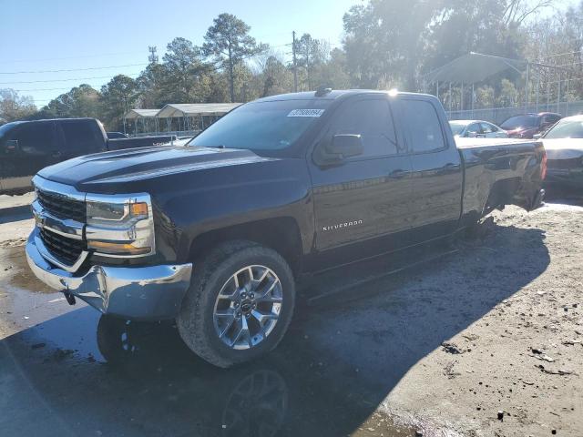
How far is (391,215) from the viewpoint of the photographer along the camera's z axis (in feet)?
14.8

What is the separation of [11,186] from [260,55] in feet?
186

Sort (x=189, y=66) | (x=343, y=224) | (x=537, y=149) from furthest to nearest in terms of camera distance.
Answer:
(x=189, y=66)
(x=537, y=149)
(x=343, y=224)

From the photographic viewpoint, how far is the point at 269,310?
3678mm

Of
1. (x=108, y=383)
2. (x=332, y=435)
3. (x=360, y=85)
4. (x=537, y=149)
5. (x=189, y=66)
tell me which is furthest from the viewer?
(x=189, y=66)

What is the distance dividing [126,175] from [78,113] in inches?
2846

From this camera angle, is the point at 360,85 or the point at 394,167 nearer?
the point at 394,167

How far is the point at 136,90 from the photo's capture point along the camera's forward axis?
64.8 meters

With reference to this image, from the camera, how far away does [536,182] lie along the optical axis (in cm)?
682

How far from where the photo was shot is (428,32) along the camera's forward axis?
45.0 meters

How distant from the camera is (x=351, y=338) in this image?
394 cm

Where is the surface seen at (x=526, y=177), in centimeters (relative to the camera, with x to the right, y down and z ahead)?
(331, -58, 664)

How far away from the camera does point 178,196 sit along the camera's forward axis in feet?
10.1

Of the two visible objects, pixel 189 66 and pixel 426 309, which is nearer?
pixel 426 309

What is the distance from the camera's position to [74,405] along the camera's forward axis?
3.08 metres

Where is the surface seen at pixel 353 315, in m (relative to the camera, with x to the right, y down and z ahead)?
(0.58, 0.90, 4.37)

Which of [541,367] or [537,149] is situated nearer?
[541,367]

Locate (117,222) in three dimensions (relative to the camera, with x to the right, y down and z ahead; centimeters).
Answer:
(-110, 3, 299)

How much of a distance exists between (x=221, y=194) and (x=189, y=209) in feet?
0.89

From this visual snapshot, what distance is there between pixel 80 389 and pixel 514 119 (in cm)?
2180

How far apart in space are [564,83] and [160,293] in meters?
46.6

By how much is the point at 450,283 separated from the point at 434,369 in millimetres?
1847

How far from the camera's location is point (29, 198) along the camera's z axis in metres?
13.6
